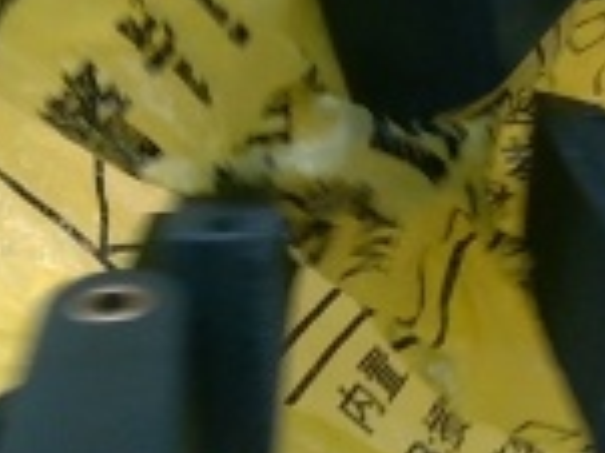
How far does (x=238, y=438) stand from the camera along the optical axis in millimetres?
87

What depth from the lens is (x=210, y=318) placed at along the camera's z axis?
3.25 inches

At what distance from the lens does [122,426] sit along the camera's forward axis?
60 millimetres

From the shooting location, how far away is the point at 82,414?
0.200ft

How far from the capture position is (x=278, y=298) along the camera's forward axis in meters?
0.085

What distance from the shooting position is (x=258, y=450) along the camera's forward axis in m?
0.088

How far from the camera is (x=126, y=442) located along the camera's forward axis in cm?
5.8
